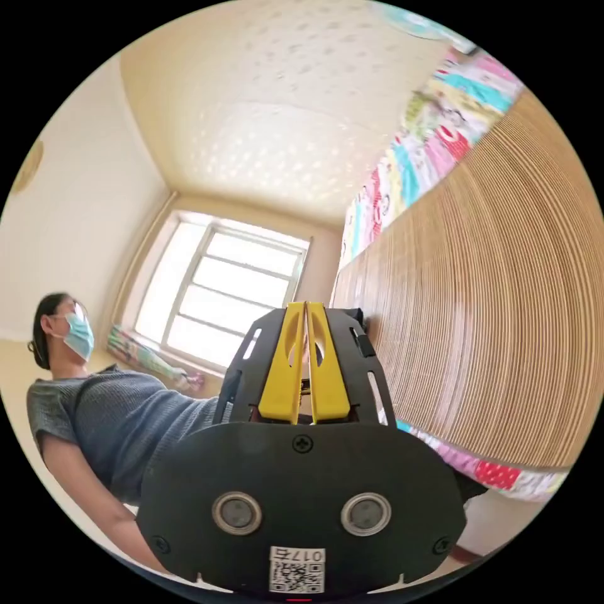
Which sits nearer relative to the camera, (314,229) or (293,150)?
(293,150)

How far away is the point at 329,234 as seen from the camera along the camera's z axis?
1958 mm

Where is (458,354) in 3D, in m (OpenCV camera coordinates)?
(0.365, 0.107, 0.308)

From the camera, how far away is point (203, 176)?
151.5 cm

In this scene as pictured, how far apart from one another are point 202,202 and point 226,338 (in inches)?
70.12

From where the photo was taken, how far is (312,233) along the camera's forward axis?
1.943 meters

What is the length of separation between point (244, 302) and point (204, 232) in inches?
44.92

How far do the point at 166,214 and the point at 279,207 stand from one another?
1607 mm

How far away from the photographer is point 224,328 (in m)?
1.921

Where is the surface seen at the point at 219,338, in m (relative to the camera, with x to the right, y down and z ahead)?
(-0.969, 0.344, 1.909)

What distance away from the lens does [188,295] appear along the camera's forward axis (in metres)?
1.922

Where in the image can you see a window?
(226, 289)

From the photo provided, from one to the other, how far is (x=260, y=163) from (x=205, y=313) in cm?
171.4

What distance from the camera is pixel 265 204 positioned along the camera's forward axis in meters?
1.844

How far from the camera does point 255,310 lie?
1988 mm

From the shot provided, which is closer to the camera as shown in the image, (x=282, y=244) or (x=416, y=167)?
(x=416, y=167)

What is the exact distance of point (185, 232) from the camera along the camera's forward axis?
201.4 centimetres

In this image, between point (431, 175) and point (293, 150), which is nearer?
point (431, 175)

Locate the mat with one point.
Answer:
(478,327)
